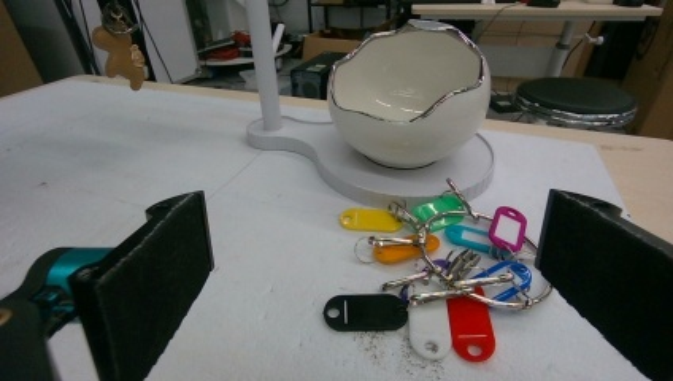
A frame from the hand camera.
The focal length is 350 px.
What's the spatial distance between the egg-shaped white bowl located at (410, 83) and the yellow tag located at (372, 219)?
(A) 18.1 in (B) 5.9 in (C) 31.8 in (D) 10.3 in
(B) 5.9 in
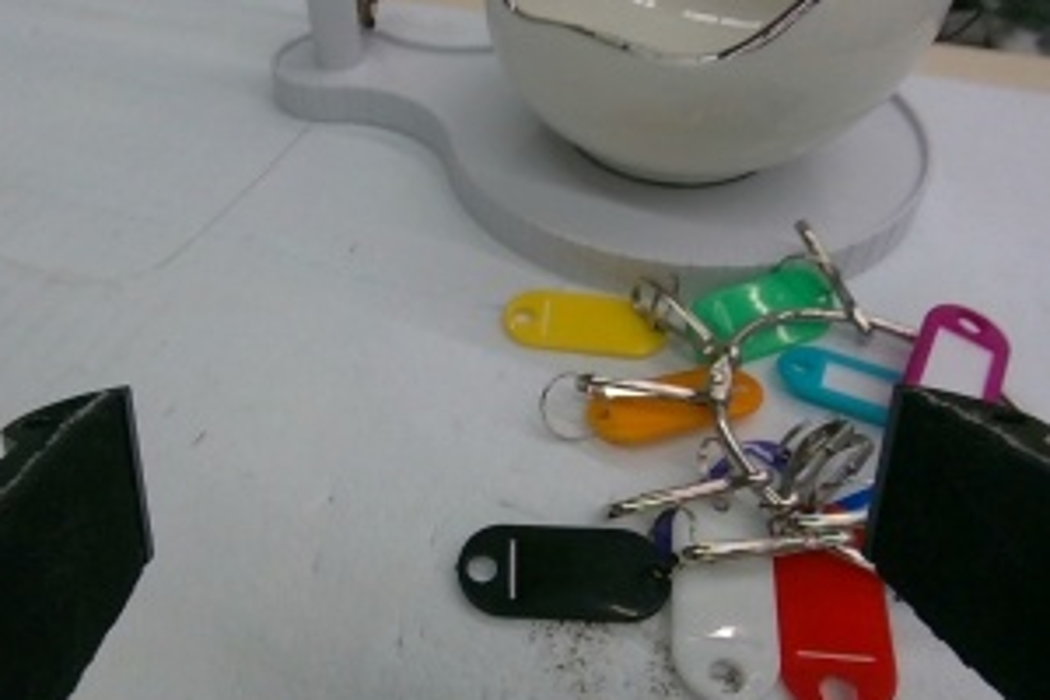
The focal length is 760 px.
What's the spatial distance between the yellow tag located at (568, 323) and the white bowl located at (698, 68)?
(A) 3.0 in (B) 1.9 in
(A) 3.0 in
